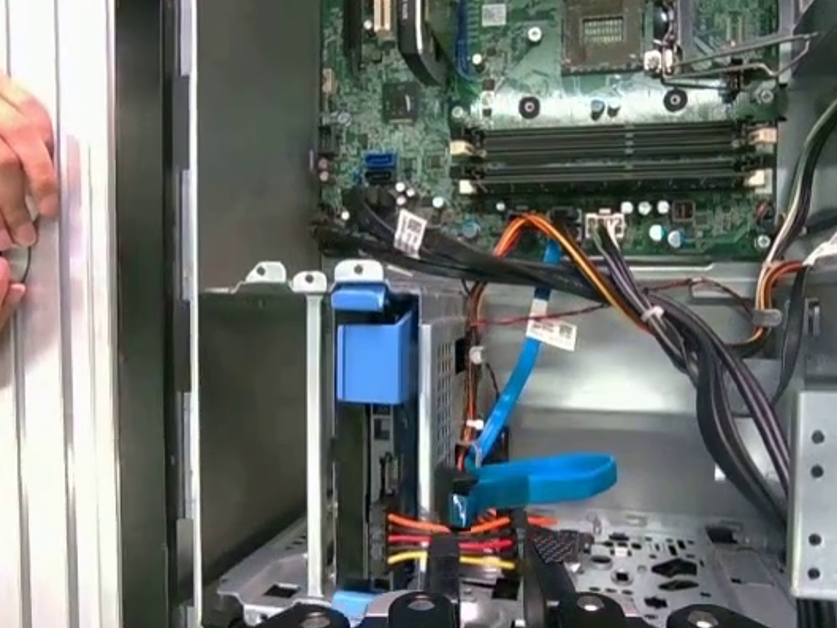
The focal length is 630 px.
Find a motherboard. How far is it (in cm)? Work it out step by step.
Location: (582, 78)
Opposite edges: (321, 96), (783, 96)
Apparent span = 783 - 321 = 462 px
True span ~ 24.8 cm
Depth = focal length * true span / apparent span = 630 * 24.8 / 462 = 33.8 cm
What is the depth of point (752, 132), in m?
0.303
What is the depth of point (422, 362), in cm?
22.2
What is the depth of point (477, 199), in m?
0.345
